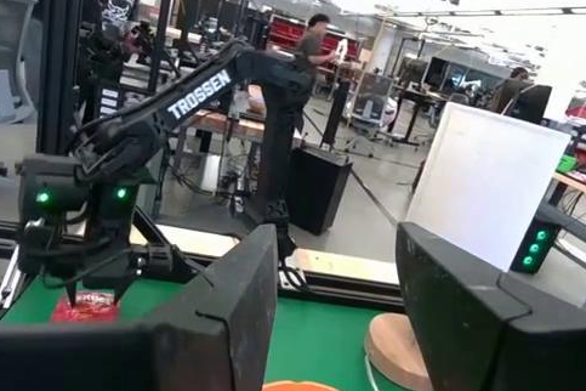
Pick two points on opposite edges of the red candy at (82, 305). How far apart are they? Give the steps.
Real size ≈ 8.5 cm
Endpoints: (56, 306), (119, 305)
Size in the image = √((119 - 56)² + (306 - 305)²) = 63 px
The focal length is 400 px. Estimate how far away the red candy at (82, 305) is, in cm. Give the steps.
Depth = focal length · real size / size in the image = 400 · 8.5 / 63 = 54.0 cm
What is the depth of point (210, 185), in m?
2.726
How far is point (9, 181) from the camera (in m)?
2.188
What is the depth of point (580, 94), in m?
4.123
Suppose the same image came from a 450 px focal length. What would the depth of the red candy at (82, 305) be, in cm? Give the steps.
Depth = focal length · real size / size in the image = 450 · 8.5 / 63 = 60.7 cm
